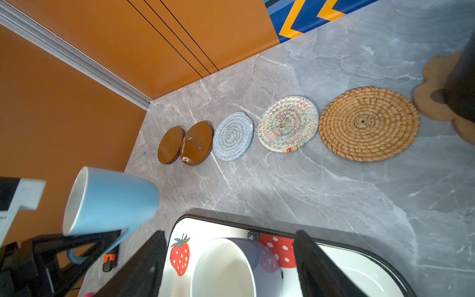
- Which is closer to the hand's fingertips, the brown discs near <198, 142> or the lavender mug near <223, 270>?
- I'd say the lavender mug.
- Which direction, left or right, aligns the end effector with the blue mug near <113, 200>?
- Left, that's it.
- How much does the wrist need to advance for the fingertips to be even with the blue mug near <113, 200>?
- Around 11.0 cm to go.
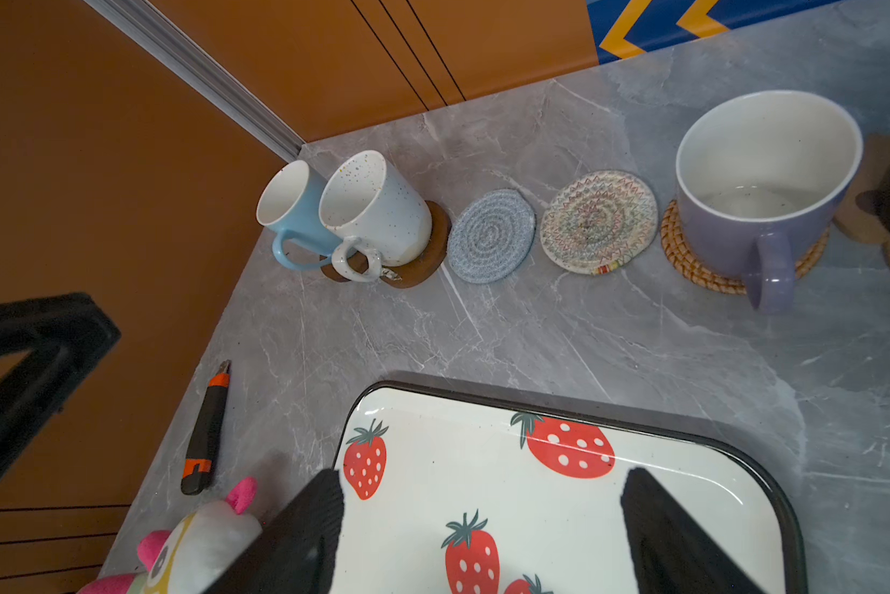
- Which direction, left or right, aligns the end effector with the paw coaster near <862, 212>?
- Right, that's it.
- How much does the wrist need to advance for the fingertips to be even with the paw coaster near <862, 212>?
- Around 17.7 cm to go.
